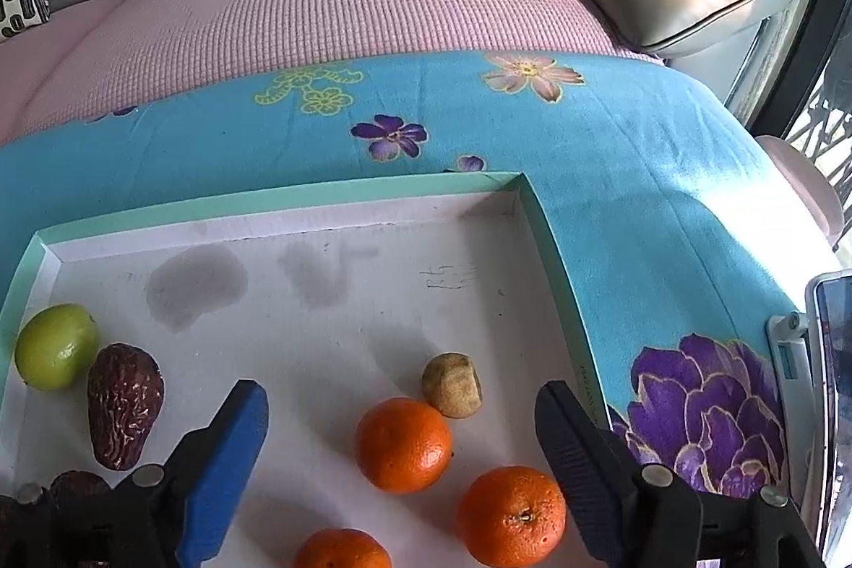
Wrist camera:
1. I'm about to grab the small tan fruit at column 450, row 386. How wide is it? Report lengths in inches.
Probably around 0.9 in.
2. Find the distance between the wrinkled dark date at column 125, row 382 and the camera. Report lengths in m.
Roughly 0.156 m.
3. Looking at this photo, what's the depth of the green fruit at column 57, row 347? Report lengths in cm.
I'd say 16.2 cm.
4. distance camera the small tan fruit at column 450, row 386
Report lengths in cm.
Its depth is about 16.4 cm.
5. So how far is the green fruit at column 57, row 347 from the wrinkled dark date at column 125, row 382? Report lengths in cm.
4.9 cm or so.
